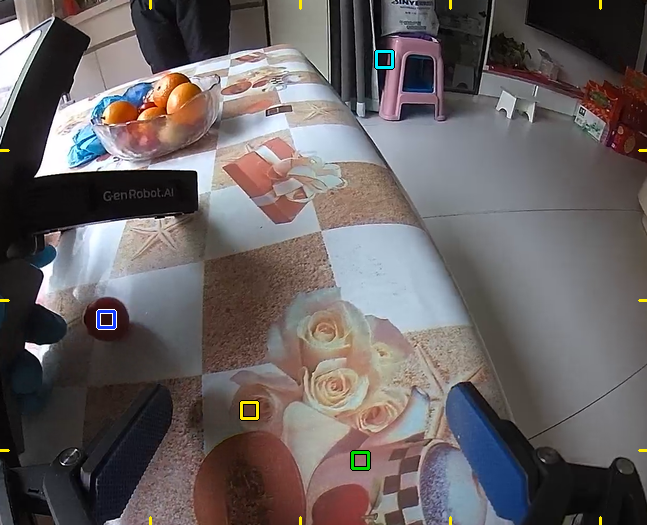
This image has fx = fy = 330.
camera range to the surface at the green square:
3.8 inches
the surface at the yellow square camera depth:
4.4 inches
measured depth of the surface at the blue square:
5.0 inches
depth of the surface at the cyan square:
54.4 inches
